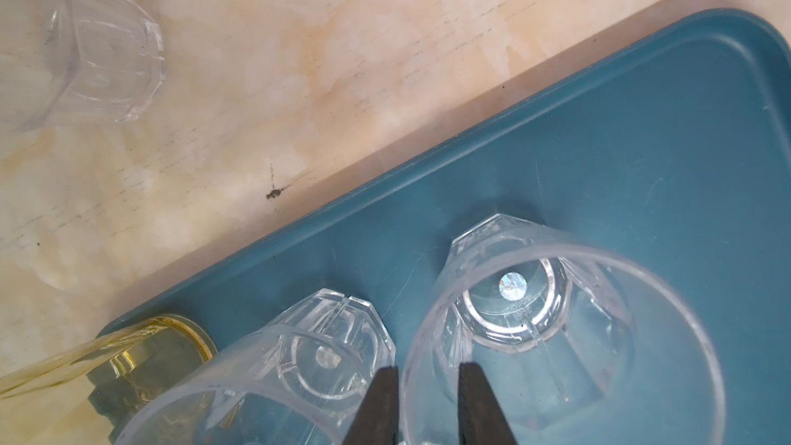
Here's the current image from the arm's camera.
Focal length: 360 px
The gripper is lined up with the tray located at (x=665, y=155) once it moves 11 cm right and 2 cm up.
In the pointing direction, the distance still to close between the jaws and the tray is 9 cm.
